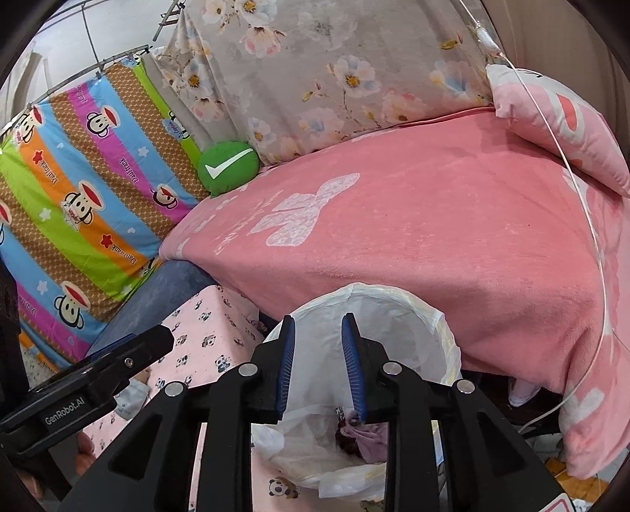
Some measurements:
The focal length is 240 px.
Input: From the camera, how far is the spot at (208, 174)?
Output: around 46.1 in
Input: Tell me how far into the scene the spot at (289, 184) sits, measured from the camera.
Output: around 29.5 in
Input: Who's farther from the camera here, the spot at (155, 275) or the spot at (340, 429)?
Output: the spot at (155, 275)
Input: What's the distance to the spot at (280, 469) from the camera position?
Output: around 6.8 in
